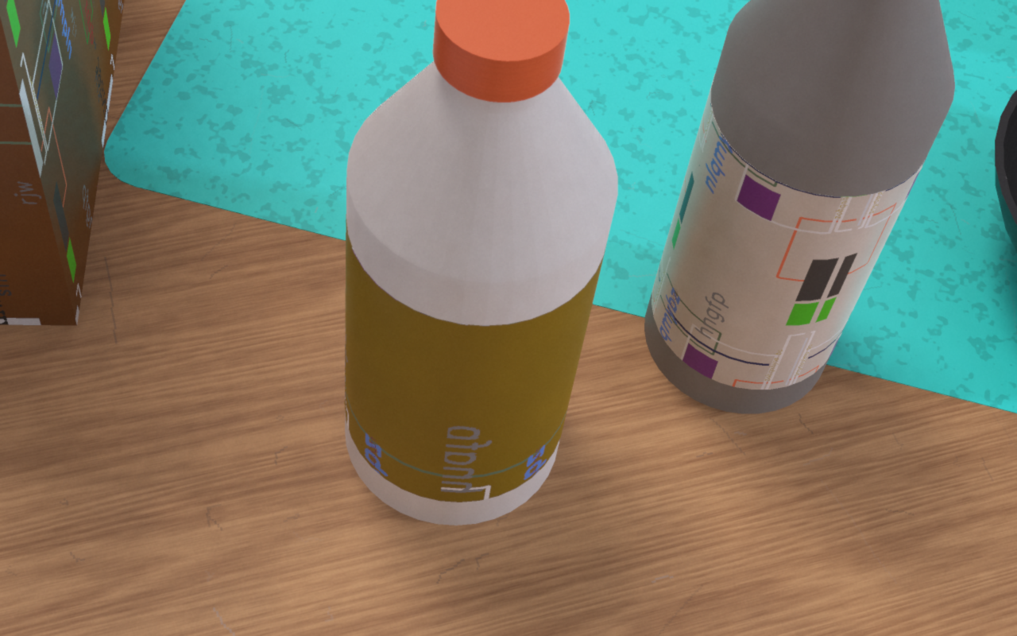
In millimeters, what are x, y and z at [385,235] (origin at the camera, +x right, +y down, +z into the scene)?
(-30, -20, 358)

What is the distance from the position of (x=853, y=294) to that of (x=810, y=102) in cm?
8.9

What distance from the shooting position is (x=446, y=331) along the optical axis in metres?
0.37

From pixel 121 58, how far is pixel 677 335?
0.24 meters

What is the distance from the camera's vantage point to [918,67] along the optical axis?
378 millimetres

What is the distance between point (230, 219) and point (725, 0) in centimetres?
22.6

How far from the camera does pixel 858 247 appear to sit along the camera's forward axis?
42.3 cm

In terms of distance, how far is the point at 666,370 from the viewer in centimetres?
49.3

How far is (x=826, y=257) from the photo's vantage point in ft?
1.38

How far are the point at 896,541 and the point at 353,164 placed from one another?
0.714 feet

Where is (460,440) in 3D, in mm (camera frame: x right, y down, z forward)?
(-13, 34, 415)

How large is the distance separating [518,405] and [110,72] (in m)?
0.23

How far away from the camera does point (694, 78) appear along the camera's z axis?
57.8 centimetres

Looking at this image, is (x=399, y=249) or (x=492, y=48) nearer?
(x=492, y=48)

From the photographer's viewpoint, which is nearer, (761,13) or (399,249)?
(399,249)

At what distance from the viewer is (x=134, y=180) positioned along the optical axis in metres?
0.52

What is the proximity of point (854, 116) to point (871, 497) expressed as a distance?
14.8 centimetres

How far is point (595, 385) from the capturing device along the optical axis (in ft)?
1.61

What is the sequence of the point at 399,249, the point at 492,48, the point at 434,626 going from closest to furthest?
1. the point at 492,48
2. the point at 399,249
3. the point at 434,626

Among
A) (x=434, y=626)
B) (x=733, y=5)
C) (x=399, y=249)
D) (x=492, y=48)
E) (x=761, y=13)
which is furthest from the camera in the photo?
(x=733, y=5)

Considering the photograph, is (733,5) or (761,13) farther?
(733,5)

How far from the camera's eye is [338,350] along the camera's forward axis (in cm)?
49.0

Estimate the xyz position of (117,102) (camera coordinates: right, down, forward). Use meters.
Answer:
(-0.143, -0.078, 0.543)
